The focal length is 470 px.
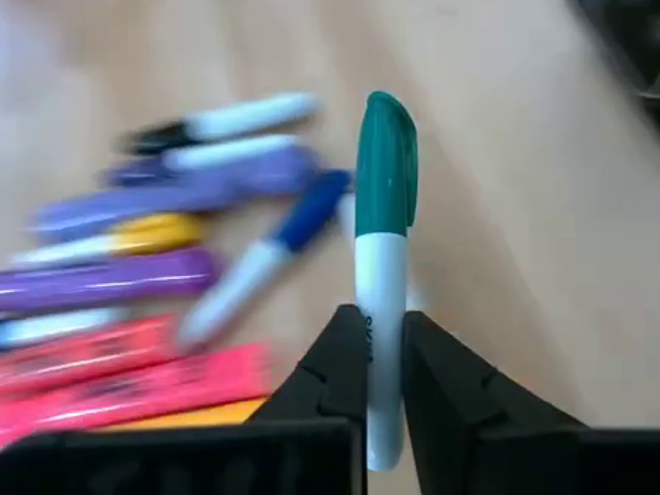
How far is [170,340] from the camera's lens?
0.170 metres

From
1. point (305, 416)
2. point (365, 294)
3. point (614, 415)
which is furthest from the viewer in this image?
point (614, 415)

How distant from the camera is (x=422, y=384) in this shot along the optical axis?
79mm

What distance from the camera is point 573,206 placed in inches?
5.57

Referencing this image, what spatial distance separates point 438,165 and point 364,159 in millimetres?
60

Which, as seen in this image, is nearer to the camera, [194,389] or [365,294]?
[365,294]

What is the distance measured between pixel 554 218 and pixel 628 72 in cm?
5.5

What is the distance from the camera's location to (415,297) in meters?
0.149

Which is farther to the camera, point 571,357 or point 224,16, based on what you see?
point 224,16

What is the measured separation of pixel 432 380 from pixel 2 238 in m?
0.219

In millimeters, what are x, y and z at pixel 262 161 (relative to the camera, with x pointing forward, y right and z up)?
(176, -25, 32)

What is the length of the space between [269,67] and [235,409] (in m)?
0.139

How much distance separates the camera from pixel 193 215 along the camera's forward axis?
190 mm

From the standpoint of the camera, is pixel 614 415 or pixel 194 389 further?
pixel 194 389

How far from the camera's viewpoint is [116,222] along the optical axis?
0.194 metres

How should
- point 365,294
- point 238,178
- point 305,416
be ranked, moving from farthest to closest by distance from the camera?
1. point 238,178
2. point 365,294
3. point 305,416

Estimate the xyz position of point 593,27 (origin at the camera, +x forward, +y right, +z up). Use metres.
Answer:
(0.157, 0.090, 0.075)

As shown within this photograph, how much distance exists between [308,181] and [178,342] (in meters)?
0.074

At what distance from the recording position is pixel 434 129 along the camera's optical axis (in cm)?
16.3

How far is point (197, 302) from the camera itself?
0.173 m

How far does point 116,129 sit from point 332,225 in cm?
12.8

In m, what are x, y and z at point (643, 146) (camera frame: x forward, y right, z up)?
(0.140, 0.095, 0.031)

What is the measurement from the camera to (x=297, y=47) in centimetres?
20.1
